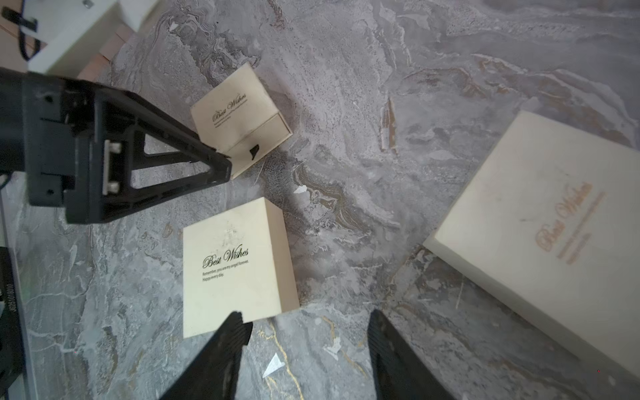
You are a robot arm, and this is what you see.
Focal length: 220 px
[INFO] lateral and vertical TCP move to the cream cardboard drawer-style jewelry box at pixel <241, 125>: Left by 6.2 cm, up by 5.1 cm.
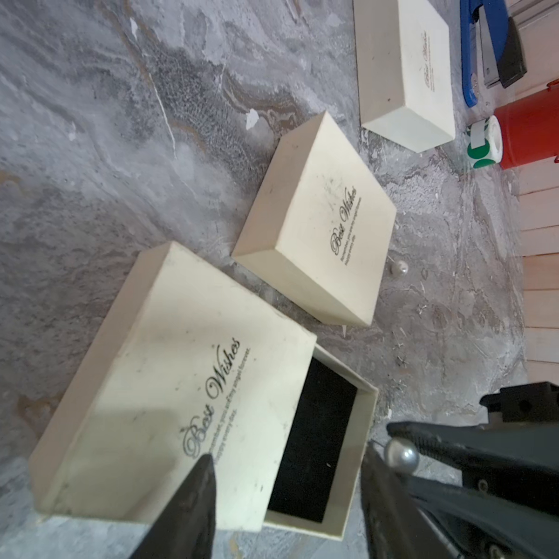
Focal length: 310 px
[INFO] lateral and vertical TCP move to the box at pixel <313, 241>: Right by 1.2 cm, up by 3.9 cm.
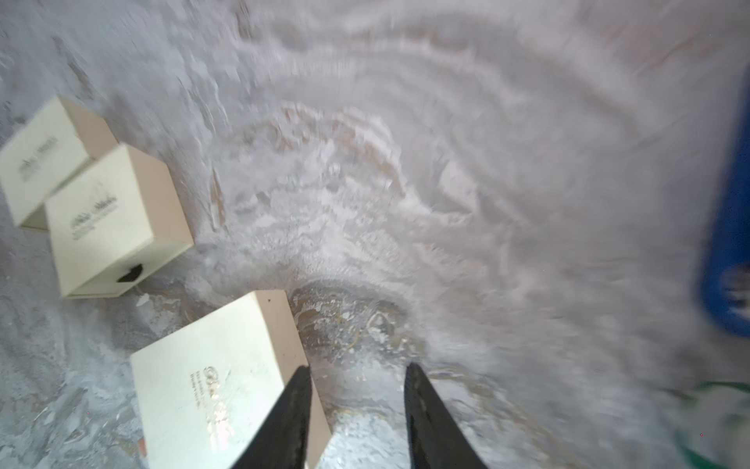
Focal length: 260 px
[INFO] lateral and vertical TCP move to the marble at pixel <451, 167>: Right by 6.2 cm, up by 4.4 cm.
